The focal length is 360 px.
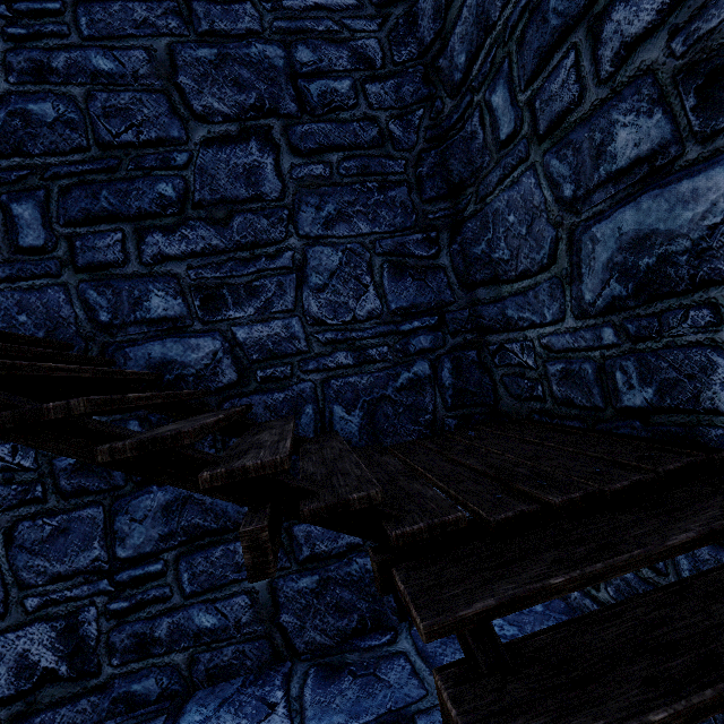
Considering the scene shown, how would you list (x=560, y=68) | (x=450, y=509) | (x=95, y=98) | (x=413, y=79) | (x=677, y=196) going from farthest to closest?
(x=413, y=79) > (x=95, y=98) > (x=560, y=68) > (x=677, y=196) > (x=450, y=509)

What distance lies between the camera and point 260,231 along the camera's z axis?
3.46m

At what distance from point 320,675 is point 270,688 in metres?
0.42

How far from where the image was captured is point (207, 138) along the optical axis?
11.2 ft

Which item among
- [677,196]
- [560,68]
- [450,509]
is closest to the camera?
[450,509]

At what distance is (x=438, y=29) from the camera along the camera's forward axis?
3.51 meters

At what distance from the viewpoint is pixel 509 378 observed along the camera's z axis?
3439mm

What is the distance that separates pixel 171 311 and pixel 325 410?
166 cm

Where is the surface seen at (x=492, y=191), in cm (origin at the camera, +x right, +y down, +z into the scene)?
(115, -150, 320)

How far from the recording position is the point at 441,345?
3699mm

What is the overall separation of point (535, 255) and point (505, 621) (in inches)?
125

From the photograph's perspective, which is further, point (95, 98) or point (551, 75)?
point (95, 98)

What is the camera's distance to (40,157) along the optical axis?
3.17 metres

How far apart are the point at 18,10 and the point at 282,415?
4293 mm

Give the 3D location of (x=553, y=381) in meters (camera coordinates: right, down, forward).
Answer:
(1.53, 0.16, 2.89)

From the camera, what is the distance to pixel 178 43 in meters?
3.43

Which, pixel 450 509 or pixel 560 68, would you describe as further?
pixel 560 68

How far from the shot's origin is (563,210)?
247 centimetres

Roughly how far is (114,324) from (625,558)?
3.79 m

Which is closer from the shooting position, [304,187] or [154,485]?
[154,485]

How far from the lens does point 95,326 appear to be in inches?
125

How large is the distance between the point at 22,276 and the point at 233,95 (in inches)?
99.0

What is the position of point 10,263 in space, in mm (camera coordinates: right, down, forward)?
(-2994, -844, 3086)
